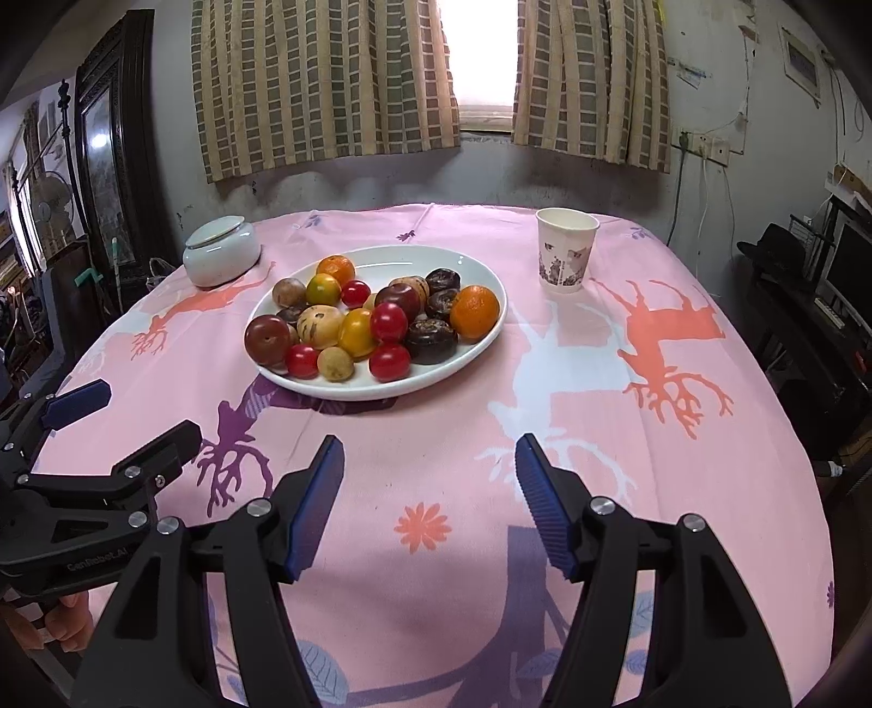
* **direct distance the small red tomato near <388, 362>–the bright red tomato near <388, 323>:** 0.030 m
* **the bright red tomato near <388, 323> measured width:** 0.029 m
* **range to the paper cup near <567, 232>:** 0.301 m
